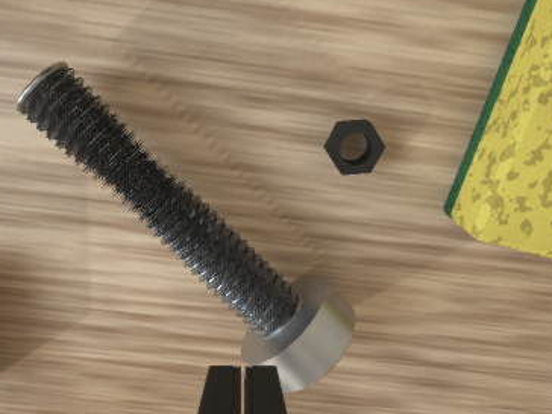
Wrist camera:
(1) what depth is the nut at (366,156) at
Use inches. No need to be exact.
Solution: 6 inches
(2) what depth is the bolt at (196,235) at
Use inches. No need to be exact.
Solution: 6 inches
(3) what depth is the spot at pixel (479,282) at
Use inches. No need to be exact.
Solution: 7 inches
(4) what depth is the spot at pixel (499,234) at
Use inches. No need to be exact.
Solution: 6 inches
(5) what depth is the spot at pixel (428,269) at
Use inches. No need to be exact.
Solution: 7 inches
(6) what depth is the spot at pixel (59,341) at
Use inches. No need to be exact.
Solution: 7 inches
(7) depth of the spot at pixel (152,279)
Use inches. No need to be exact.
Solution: 7 inches
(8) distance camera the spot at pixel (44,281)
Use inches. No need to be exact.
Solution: 7 inches
